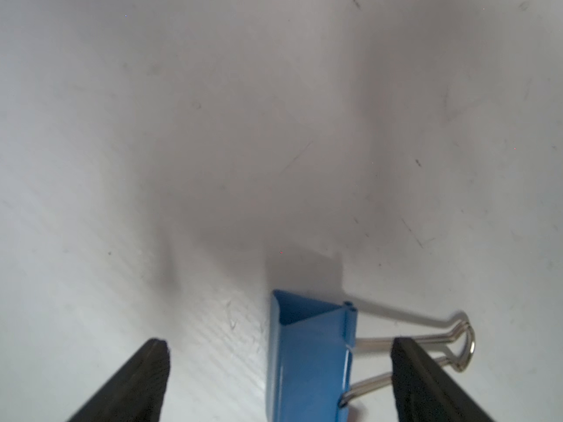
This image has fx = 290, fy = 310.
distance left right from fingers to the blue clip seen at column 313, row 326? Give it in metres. For the blue clip seen at column 313, row 326: 0.012 metres right.
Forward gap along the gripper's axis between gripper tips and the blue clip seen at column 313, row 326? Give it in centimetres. Around 1.0 centimetres forward.
